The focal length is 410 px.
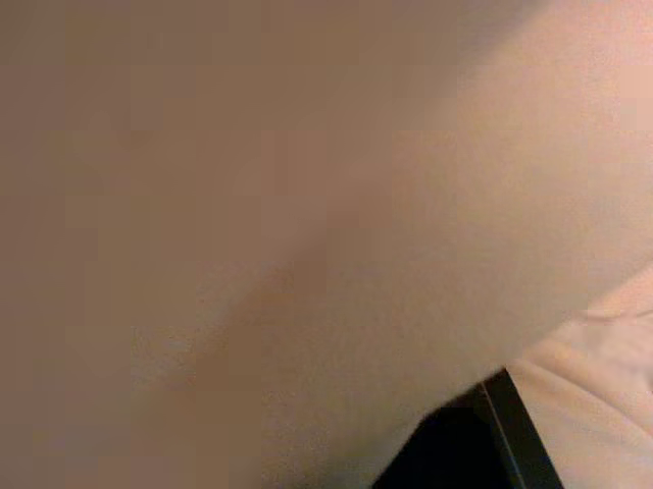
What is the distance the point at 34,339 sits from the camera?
10.3cm

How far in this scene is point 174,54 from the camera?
103 millimetres

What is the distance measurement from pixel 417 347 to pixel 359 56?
0.074 meters

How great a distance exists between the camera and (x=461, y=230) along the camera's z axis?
0.342 feet

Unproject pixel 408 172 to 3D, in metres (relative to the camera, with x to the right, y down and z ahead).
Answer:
(0.020, -0.017, 0.104)

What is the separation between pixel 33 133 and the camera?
0.344 ft

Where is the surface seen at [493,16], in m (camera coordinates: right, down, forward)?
(0.040, -0.054, 0.100)

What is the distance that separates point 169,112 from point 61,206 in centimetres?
3.7

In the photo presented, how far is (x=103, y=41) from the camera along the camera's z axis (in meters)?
0.103

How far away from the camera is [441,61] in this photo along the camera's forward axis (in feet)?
0.348

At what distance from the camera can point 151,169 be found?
0.343 ft

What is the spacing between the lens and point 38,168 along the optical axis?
10.5 centimetres

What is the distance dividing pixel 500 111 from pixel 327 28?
50 millimetres

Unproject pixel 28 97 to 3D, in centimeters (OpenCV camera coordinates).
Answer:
(-7.5, -3.6, 10.4)

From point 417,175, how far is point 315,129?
0.091 feet

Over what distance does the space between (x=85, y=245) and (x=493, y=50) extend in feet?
0.372

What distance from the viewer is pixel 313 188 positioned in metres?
0.104

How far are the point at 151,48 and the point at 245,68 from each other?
0.078 feet
